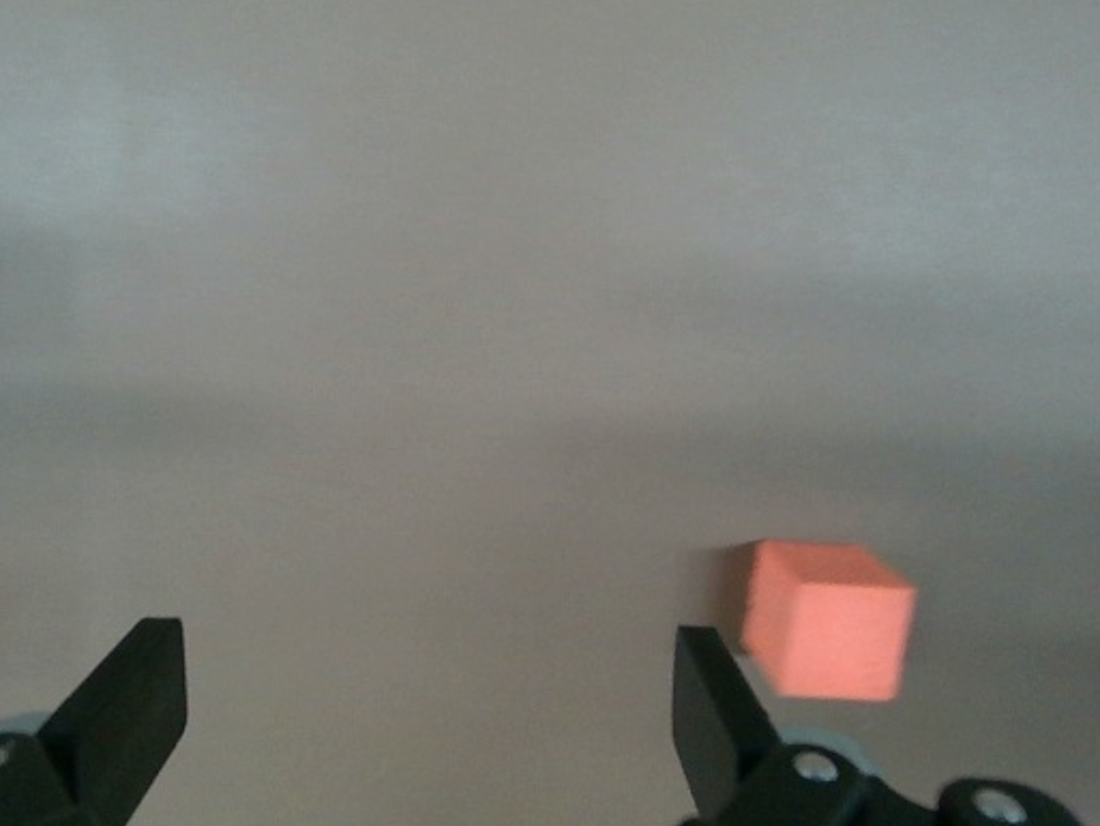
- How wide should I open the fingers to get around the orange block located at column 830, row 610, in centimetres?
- ~8.3 cm
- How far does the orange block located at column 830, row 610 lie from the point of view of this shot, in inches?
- ~16.7 in
